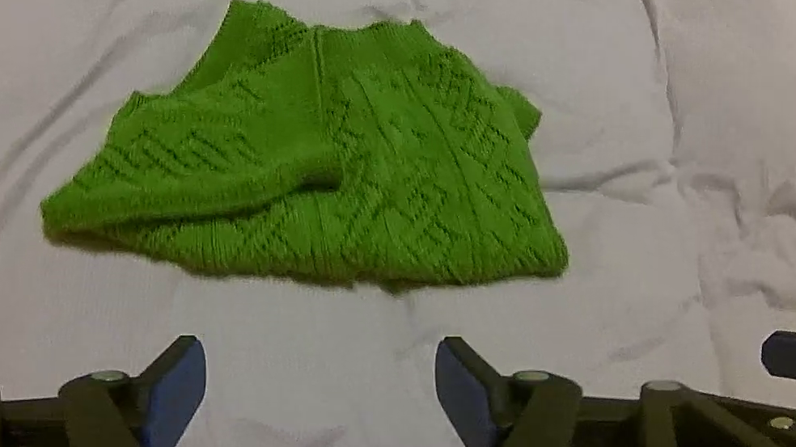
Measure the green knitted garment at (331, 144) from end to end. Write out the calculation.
True size ≈ 33.8 cm
Endpoints: (109, 128), (531, 160)
Apparent size = √((531 - 109)² + (160 - 128)²) = 423 px
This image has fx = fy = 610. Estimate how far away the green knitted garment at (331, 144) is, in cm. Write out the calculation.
Depth = focal length × true size / apparent size = 610 × 33.8 / 423 = 48.7 cm
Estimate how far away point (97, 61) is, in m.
0.517
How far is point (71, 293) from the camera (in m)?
0.411
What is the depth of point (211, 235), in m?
0.418
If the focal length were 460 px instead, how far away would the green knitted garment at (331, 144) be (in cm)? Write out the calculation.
Depth = focal length × true size / apparent size = 460 × 33.8 / 423 = 36.8 cm
